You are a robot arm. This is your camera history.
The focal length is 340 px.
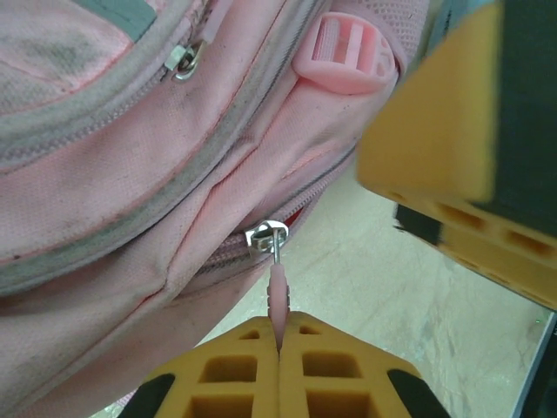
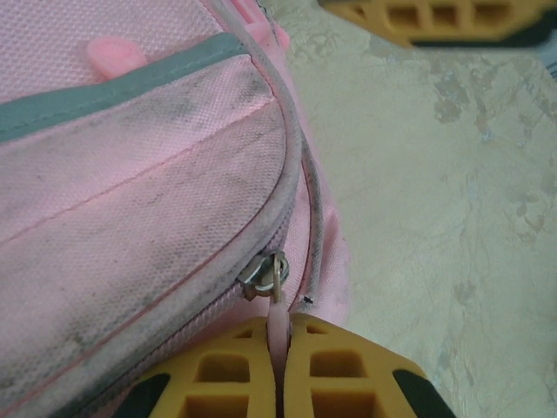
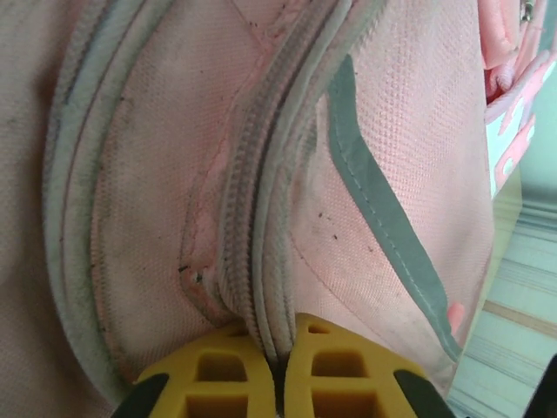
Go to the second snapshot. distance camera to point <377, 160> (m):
0.265
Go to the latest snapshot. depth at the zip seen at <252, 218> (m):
0.067
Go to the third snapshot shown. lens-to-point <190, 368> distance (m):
0.066
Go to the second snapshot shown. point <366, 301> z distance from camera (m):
0.229
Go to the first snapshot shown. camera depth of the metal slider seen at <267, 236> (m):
0.121
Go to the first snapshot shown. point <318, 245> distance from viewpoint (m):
0.184
